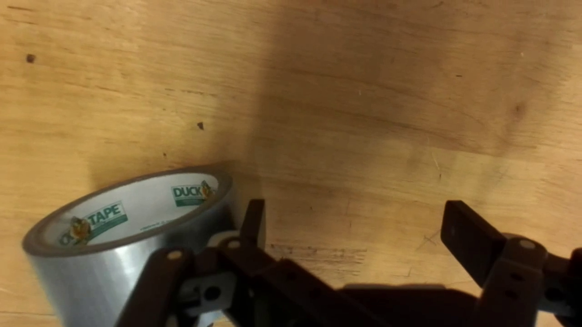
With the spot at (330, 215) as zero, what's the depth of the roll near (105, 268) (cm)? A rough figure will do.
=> -10 cm
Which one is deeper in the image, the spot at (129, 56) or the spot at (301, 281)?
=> the spot at (129, 56)
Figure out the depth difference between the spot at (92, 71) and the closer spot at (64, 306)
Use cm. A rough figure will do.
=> 5 cm
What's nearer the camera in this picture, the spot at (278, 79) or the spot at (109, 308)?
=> the spot at (109, 308)
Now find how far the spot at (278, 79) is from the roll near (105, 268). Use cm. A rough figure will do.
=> 13 cm
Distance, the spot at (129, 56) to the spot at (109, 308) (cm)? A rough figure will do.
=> 13 cm
